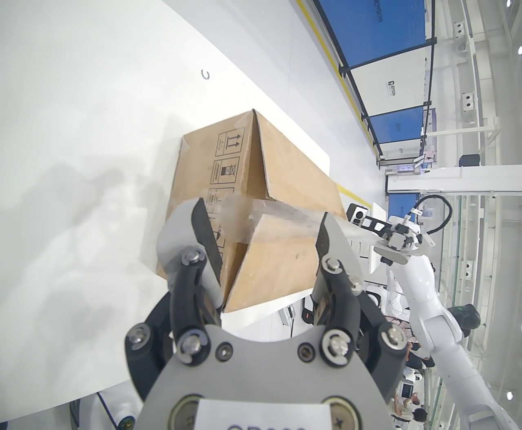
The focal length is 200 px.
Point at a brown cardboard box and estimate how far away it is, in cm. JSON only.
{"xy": [242, 154], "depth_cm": 22.8}
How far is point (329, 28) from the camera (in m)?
2.08
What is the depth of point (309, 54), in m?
1.92
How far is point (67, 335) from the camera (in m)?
0.22
